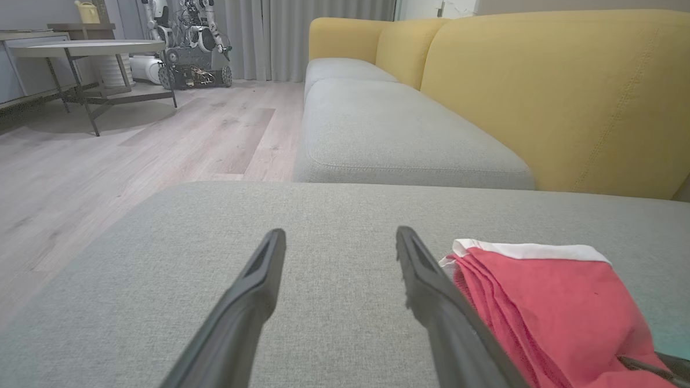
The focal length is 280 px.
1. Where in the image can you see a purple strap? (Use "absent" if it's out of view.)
absent
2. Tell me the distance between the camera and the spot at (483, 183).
about 25 inches
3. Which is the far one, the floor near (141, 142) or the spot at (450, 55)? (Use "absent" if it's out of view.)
the floor near (141, 142)
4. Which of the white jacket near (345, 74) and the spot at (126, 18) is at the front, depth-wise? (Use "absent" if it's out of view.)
absent
